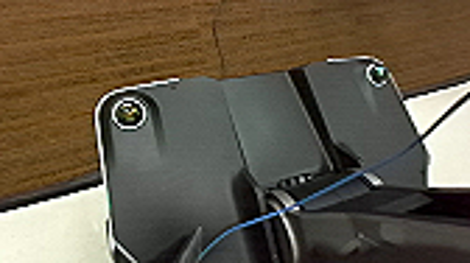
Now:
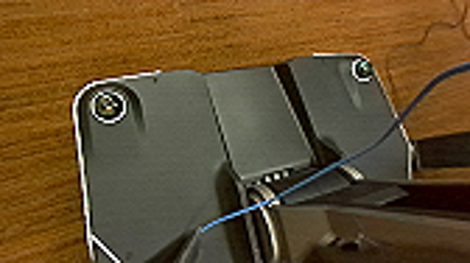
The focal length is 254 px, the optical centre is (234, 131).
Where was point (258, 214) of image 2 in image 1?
[278, 220]
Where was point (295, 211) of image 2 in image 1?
[317, 217]
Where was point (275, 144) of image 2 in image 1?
[291, 150]
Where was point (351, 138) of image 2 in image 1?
[367, 144]
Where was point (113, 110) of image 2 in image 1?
[133, 118]
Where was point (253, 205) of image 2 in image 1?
[272, 212]
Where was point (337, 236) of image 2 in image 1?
[362, 247]
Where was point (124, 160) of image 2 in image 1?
[144, 167]
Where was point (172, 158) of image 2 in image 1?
[190, 164]
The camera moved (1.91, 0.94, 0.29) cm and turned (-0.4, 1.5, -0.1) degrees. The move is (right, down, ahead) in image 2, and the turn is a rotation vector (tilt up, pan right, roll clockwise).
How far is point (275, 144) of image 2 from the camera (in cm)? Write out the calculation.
Same point in image 1: (291, 150)
Lens distortion: small
With the camera's turn undone = (291, 150) rotated by (0.4, -1.5, 0.1) degrees = (284, 148)
Shift in x = 284 − 275 = 9 px, too small to triangulate
Depth ≈ 51.4 cm
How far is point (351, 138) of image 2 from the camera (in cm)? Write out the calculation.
Same point in image 1: (367, 144)
Lens distortion: small
With the camera's turn undone = (367, 144) rotated by (0.4, -1.5, 0.1) degrees = (359, 142)
Shift in x = 359 − 351 = 8 px, too small to triangulate
Depth ≈ 54.1 cm
